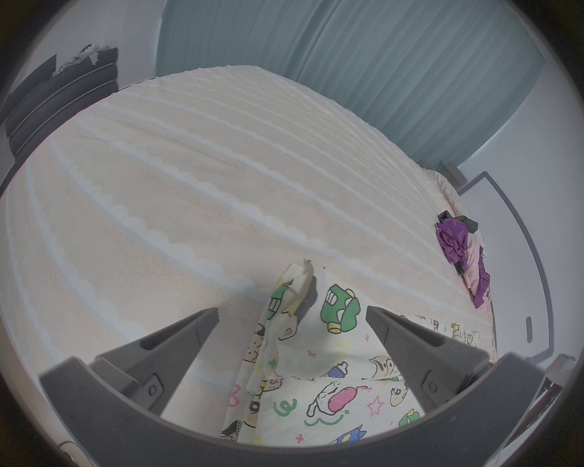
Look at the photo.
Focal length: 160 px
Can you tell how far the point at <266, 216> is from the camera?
7 inches

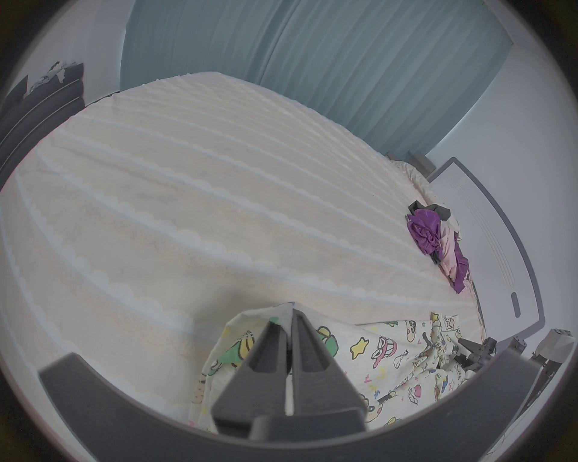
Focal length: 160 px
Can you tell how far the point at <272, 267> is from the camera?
7 inches

